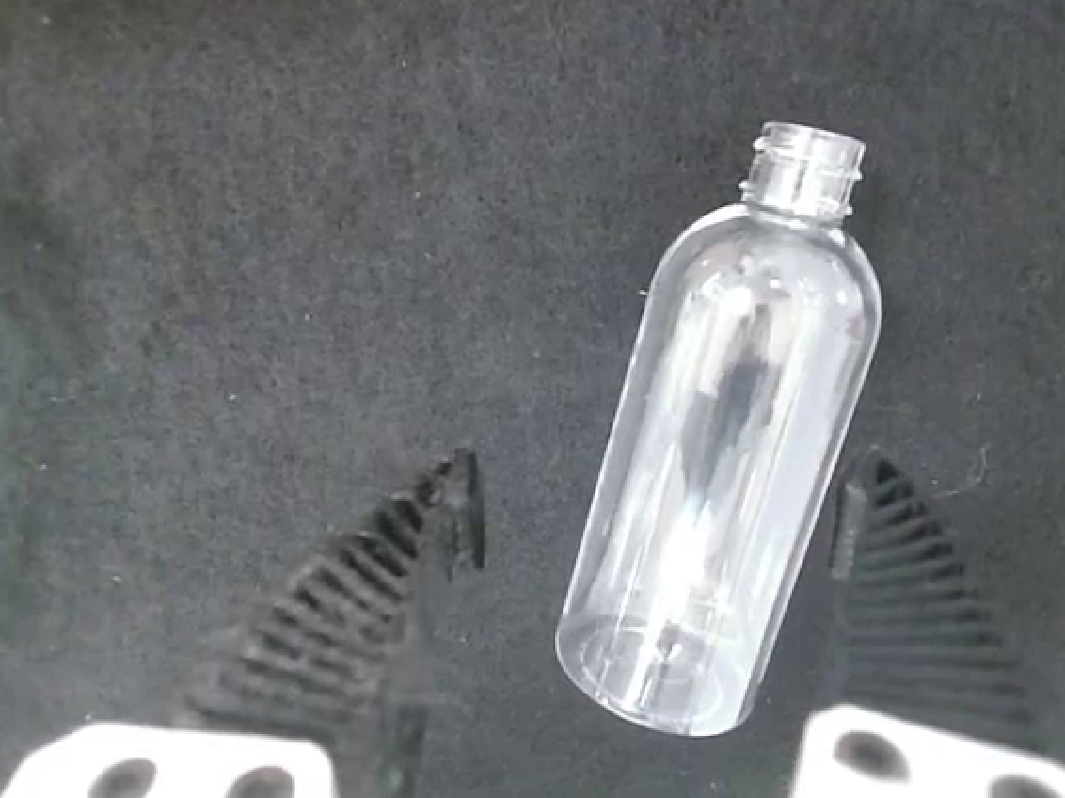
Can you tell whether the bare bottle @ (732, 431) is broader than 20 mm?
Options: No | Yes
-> Yes
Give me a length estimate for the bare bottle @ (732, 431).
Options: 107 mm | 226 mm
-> 107 mm
